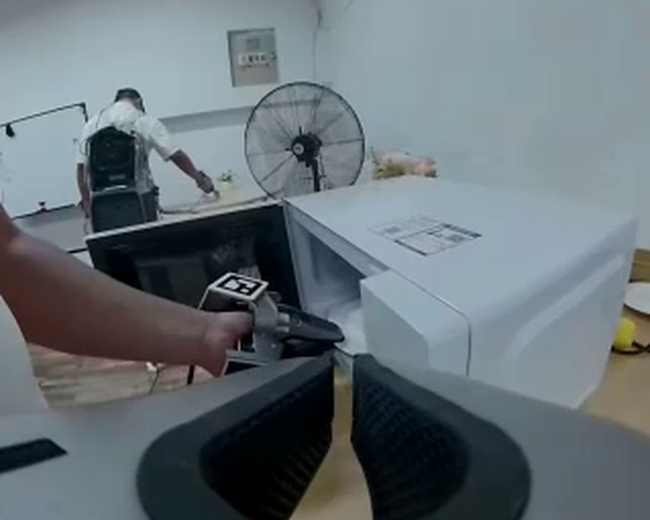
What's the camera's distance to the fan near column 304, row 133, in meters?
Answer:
1.73m
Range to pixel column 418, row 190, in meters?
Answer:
0.44m
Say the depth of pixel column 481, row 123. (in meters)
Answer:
1.08m
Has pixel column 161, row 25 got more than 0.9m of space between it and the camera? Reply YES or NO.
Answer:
YES
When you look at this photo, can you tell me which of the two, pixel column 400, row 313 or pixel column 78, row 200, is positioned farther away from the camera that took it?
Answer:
pixel column 78, row 200
